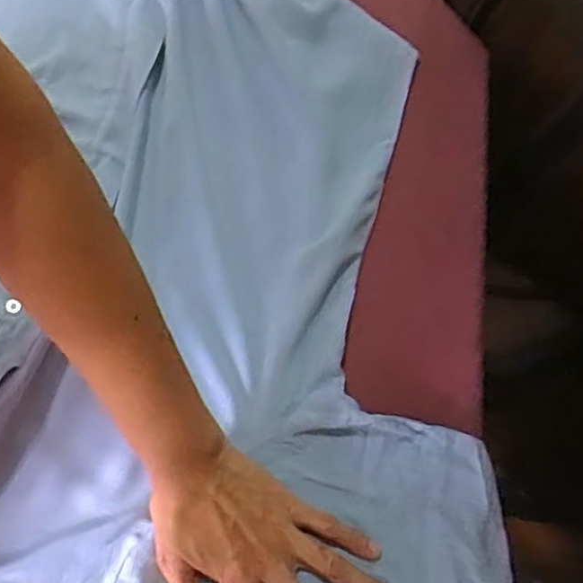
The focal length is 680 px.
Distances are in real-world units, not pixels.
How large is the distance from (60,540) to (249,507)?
0.13 m

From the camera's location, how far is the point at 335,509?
48.8 cm

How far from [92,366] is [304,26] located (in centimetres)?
36.3

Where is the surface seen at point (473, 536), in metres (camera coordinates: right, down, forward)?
(0.120, 0.165, 0.490)

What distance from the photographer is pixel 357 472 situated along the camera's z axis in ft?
1.63

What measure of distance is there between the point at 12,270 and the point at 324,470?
0.26 meters

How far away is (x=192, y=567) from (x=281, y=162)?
0.31m

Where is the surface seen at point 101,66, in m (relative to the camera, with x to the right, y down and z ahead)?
(-0.162, -0.193, 0.567)

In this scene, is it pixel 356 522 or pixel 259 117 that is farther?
pixel 259 117

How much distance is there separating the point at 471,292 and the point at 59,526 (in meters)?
0.34

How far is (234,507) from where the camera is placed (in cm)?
44.6

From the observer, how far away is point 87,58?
567mm

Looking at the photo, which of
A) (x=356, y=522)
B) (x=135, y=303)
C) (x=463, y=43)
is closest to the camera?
(x=135, y=303)

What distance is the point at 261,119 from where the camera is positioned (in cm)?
56.8

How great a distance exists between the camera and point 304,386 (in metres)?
0.50

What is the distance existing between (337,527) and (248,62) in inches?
14.86

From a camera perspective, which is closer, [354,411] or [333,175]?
[354,411]

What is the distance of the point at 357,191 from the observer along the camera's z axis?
0.55 metres

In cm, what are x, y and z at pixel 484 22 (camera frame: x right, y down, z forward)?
(16.4, -23.3, 62.0)

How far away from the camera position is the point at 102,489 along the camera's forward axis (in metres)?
0.47

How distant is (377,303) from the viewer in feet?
1.79

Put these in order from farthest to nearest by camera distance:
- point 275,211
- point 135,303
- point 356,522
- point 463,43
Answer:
point 463,43 → point 275,211 → point 356,522 → point 135,303

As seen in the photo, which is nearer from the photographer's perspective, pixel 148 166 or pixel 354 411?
pixel 354 411
